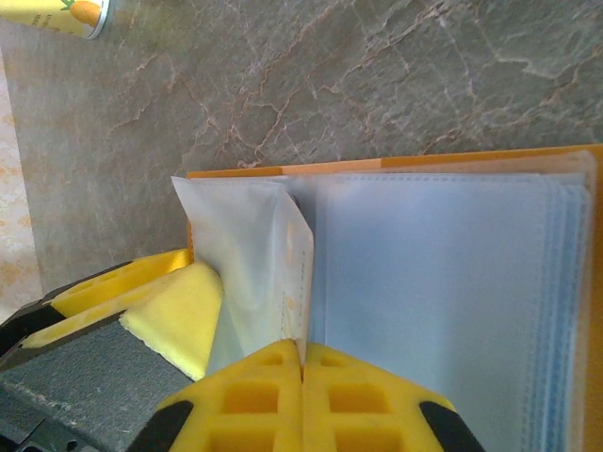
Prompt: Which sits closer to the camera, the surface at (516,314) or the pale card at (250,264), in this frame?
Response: The closer one is the surface at (516,314).

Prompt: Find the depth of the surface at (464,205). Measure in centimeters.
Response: Maybe 8.5 cm.

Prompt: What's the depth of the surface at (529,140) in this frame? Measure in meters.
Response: I'd estimate 0.077 m.

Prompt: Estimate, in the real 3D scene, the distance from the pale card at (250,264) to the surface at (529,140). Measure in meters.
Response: The distance is about 0.096 m.

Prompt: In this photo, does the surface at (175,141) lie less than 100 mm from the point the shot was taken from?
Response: No

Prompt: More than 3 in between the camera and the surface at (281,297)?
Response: Yes

